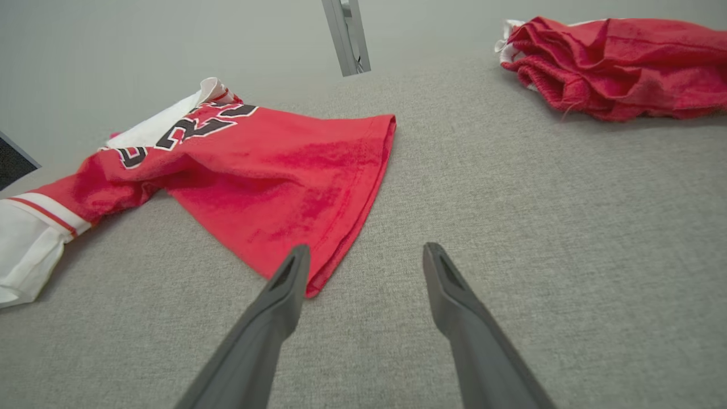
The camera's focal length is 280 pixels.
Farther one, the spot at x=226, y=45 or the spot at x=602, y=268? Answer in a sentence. Between the spot at x=226, y=45 and the spot at x=602, y=268, the object deeper in the scene is the spot at x=226, y=45.
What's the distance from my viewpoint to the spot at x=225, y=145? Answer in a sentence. The distance between the lens and the spot at x=225, y=145 is 8.1 in.
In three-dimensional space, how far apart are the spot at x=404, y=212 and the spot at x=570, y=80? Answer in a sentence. The real-world distance between the spot at x=404, y=212 and the spot at x=570, y=80 is approximately 5.4 in.
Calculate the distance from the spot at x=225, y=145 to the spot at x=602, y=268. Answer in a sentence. Going straight from the spot at x=225, y=145 to the spot at x=602, y=268 covers 9.4 in.
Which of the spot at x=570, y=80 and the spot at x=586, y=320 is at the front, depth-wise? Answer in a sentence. In the depth comparison of the spot at x=570, y=80 and the spot at x=586, y=320, the closer one is the spot at x=586, y=320.
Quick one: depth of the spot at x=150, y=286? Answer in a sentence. The picture puts the spot at x=150, y=286 at a depth of 6.9 in.
